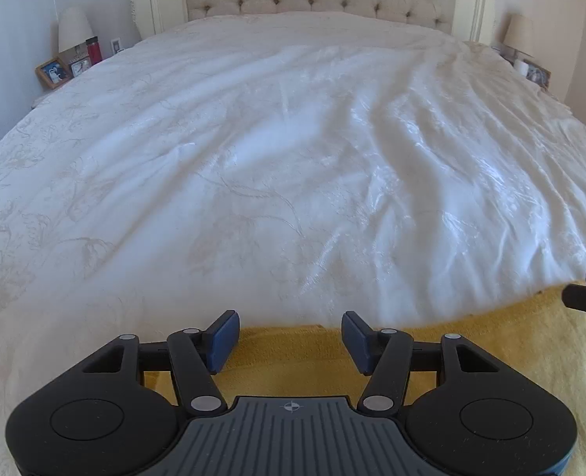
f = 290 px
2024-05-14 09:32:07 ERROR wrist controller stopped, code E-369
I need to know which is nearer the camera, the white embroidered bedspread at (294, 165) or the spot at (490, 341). The spot at (490, 341), I think.
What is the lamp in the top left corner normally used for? It is normally used for lighting the room.
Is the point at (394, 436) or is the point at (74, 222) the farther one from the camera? The point at (74, 222) sits farther back.
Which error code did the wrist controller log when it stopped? The wrist controller logged code E-369.
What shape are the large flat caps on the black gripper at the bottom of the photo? The large flat caps are round.
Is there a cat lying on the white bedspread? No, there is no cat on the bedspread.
